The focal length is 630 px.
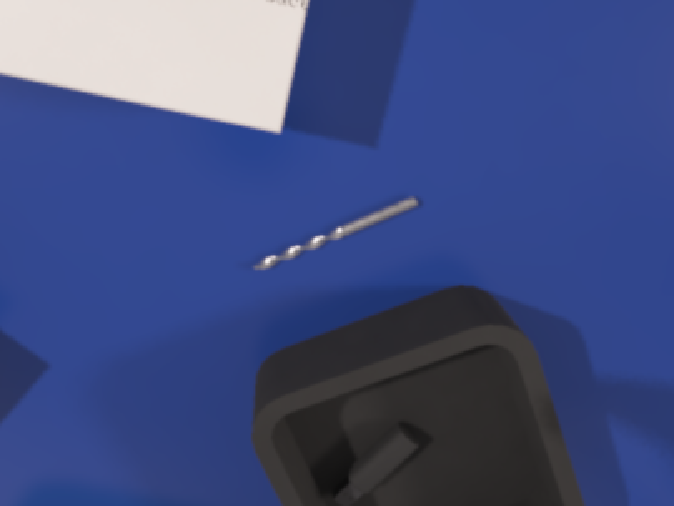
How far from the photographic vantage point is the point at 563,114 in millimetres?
238

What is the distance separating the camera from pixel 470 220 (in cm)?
24.8

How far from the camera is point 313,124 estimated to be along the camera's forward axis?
23.0 cm

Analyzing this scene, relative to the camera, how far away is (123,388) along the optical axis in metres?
0.260

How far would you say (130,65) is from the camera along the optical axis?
178mm

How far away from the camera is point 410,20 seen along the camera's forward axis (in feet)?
0.727

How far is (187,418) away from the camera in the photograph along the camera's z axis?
0.267 metres

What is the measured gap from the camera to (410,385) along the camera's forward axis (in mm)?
267
